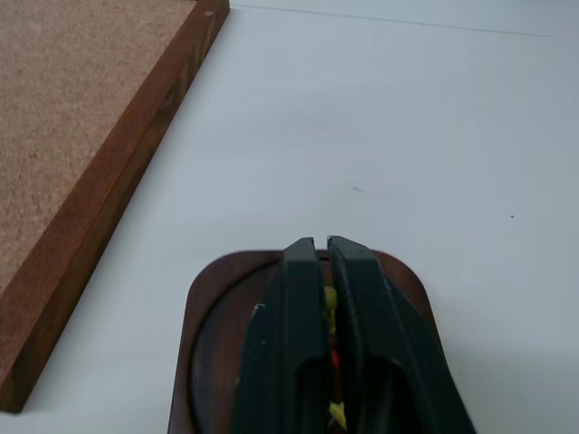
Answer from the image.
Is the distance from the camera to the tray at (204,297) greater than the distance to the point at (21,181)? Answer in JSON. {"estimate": false}
